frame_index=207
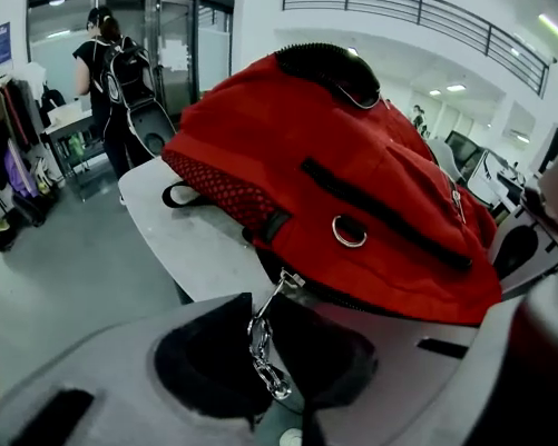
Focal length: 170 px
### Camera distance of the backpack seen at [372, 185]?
11.7 centimetres

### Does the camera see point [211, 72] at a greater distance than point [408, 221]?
yes

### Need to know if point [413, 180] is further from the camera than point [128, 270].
no

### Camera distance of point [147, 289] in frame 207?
79.1 centimetres

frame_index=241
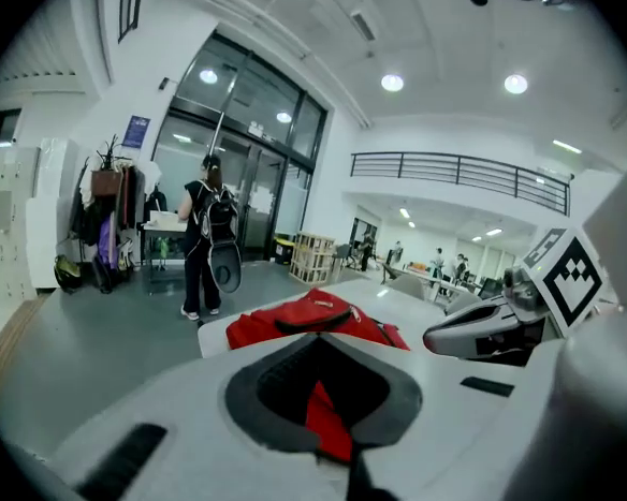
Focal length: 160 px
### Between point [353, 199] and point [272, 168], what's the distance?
316.8 centimetres

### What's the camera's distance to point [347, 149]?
450.9 centimetres

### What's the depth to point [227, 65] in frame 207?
262.9 centimetres

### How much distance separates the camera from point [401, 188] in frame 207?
11.3 centimetres

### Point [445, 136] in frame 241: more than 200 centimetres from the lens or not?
yes

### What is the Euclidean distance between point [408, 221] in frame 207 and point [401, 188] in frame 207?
2.7 centimetres

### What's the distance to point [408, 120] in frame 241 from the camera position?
370.6 centimetres

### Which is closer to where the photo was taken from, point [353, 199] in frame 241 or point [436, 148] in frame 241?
point [436, 148] in frame 241

